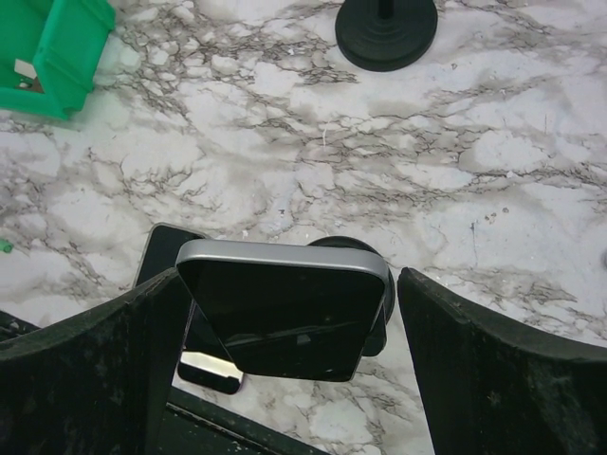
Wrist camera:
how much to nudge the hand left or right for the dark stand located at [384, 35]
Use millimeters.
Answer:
93 mm to the right
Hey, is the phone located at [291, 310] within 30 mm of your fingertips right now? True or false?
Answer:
true
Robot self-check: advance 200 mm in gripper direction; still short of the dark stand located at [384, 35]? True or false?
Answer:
true
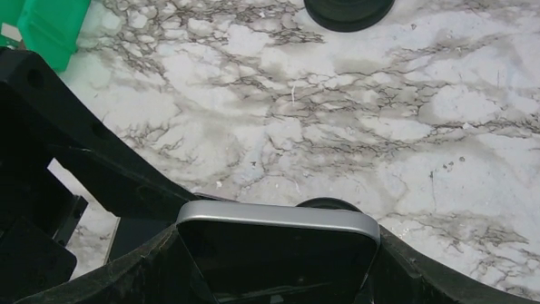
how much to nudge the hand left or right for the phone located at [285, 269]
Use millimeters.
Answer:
3 mm to the right
